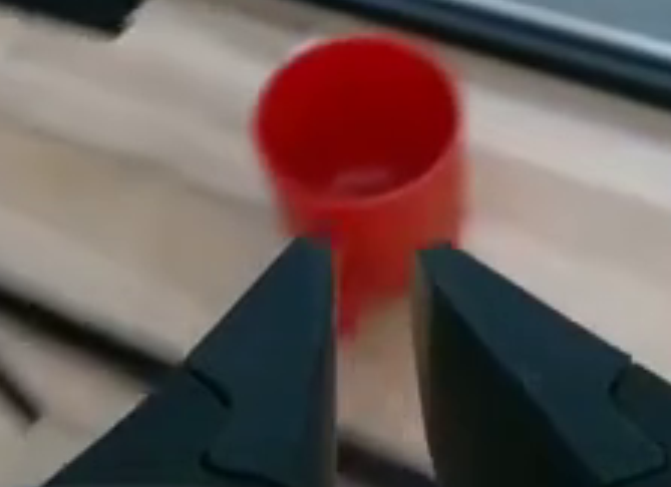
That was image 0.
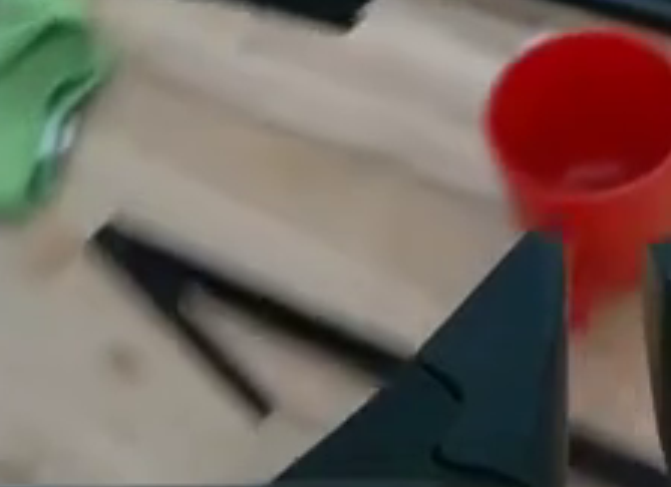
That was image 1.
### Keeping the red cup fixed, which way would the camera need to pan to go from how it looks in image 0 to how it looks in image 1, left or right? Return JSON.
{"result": "left"}

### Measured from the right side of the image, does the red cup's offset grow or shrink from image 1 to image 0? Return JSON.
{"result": "grow"}

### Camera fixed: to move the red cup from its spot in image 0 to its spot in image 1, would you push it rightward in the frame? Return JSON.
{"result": "yes"}

